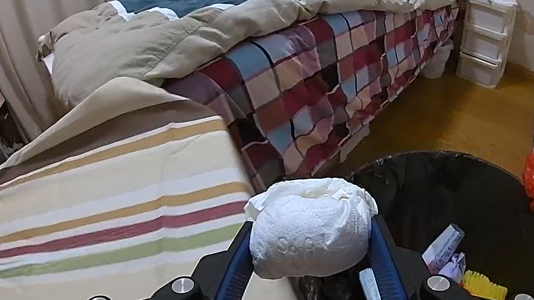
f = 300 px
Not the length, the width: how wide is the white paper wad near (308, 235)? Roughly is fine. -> Something like 4 cm.
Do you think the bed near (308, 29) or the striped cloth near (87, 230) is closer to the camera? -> The striped cloth is in front.
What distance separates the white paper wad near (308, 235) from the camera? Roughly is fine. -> Roughly 10 cm from the viewpoint.
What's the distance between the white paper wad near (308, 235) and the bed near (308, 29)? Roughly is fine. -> approx 56 cm
